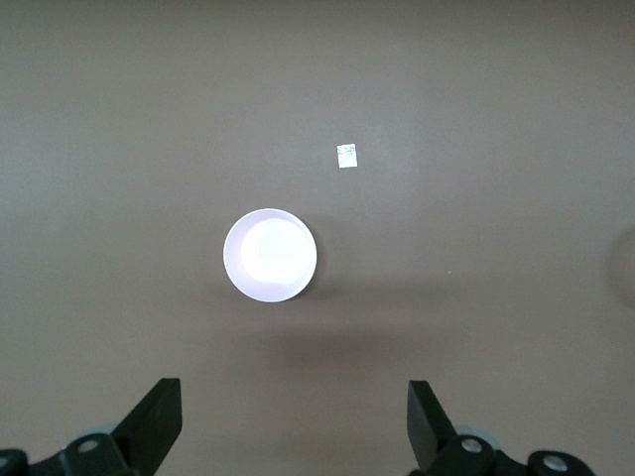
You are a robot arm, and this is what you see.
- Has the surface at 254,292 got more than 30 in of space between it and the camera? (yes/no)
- No
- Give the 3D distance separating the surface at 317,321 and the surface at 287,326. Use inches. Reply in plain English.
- ~1.7 in
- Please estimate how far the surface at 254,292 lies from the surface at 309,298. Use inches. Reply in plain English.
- Estimated: 3.1 in.
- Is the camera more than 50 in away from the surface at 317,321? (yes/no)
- No
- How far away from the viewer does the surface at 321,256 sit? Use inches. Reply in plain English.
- Roughly 20.9 in.
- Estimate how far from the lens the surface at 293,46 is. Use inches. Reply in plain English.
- That's 19.9 in.
